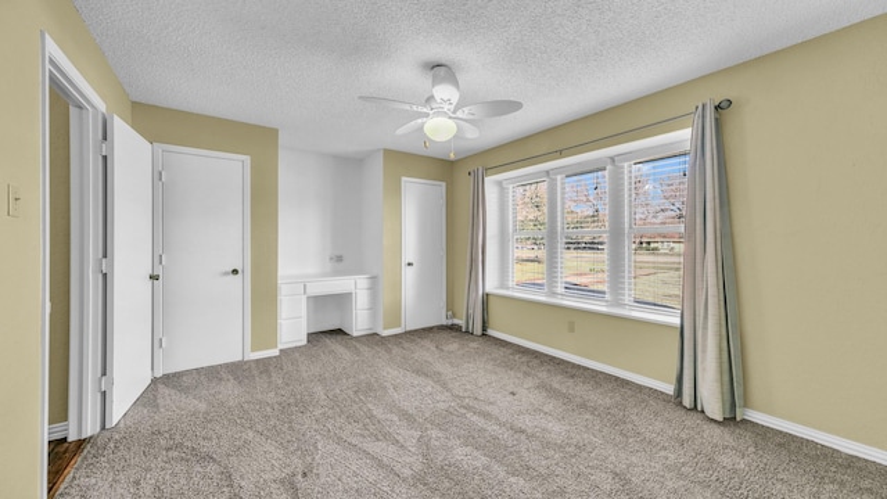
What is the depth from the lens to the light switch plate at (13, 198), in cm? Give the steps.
Edges: (14, 184), (13, 217)
Actual size across the line of sight: about 12.4 cm
Size in pixels = sqrt((14 - 13)^2 + (217 - 184)^2) = 33 px
Focal length: about 360 px
Distance = focal length * actual size / size in pixels = 360 * 12.4 / 33 = 135.3 cm
